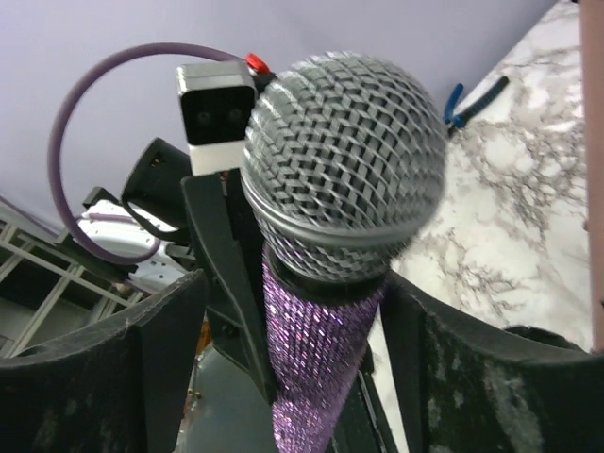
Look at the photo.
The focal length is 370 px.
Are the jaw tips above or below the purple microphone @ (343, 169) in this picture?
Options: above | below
below

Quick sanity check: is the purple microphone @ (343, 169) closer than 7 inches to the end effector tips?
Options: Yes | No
Yes

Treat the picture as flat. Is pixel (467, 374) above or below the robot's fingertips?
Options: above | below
below

